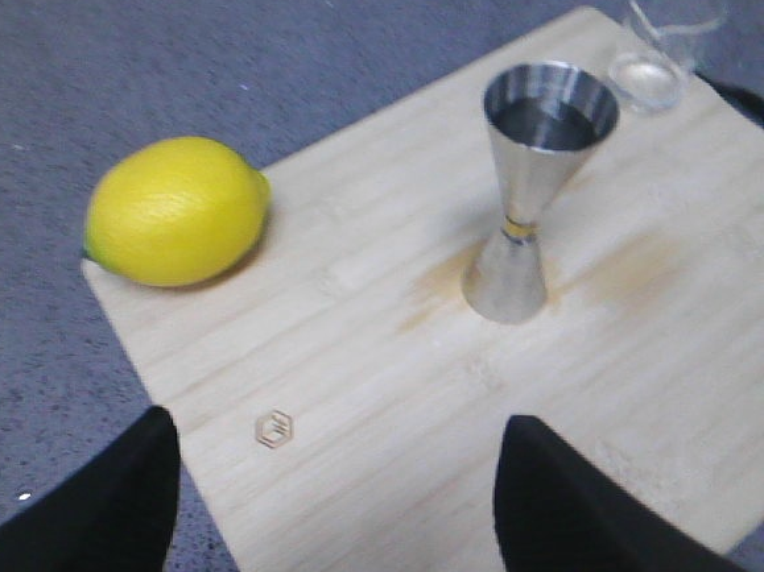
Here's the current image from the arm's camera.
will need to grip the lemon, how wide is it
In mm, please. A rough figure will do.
Roughly 81 mm
